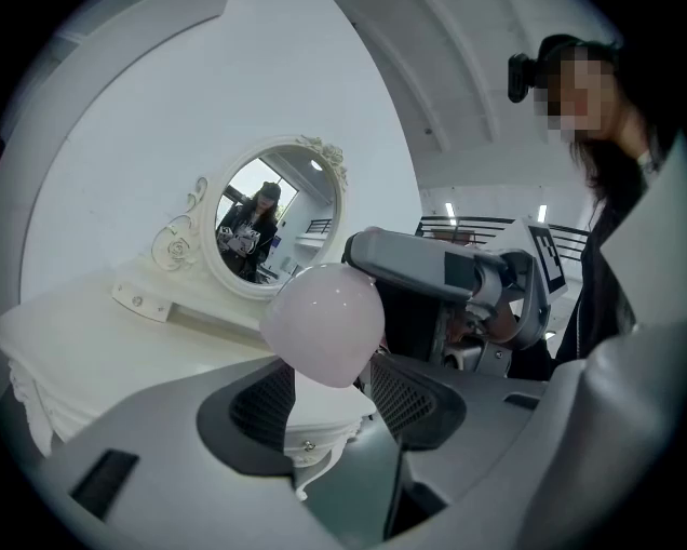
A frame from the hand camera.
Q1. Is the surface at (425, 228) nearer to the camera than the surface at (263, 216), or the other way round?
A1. surface at (263, 216)

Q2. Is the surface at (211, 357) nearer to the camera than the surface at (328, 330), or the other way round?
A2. surface at (328, 330)

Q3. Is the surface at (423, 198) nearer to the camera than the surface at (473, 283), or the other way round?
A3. surface at (473, 283)

